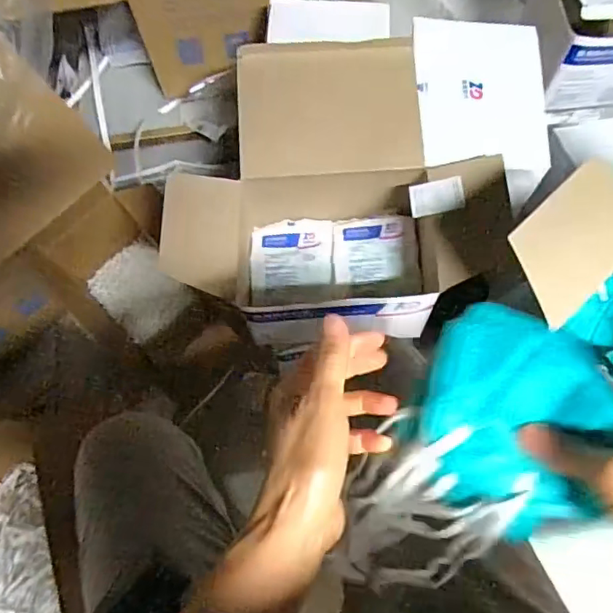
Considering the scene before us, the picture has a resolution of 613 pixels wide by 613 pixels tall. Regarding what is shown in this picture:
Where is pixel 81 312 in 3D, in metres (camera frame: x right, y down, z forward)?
(-0.407, 0.011, 0.977)

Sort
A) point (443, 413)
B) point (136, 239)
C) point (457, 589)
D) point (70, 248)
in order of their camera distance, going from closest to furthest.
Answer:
point (443, 413), point (457, 589), point (70, 248), point (136, 239)

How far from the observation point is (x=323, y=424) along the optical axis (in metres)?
0.304

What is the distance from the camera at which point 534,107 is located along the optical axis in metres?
0.783

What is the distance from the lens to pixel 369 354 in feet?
1.280

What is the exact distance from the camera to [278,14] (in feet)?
2.703

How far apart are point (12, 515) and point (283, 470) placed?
65.1cm

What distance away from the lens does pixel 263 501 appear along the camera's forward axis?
297 mm

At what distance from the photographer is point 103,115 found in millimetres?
1029

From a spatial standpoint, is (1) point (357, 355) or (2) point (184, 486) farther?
(2) point (184, 486)

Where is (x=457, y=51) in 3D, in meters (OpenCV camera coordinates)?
(0.224, -0.379, 0.803)

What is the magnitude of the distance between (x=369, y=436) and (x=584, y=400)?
0.455ft

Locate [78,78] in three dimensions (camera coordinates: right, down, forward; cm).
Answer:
(-45.3, -45.4, 107.7)

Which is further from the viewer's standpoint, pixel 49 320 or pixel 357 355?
pixel 49 320

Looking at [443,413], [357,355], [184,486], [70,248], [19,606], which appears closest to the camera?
[443,413]

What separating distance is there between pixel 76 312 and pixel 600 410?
0.881 meters

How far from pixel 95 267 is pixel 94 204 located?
116 mm

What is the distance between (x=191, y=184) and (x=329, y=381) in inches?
18.11

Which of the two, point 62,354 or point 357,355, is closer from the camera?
point 357,355

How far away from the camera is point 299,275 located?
834mm

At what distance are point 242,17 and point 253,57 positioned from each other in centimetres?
29.1

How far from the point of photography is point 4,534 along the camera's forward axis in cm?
73.0

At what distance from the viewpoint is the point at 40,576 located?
2.249 feet
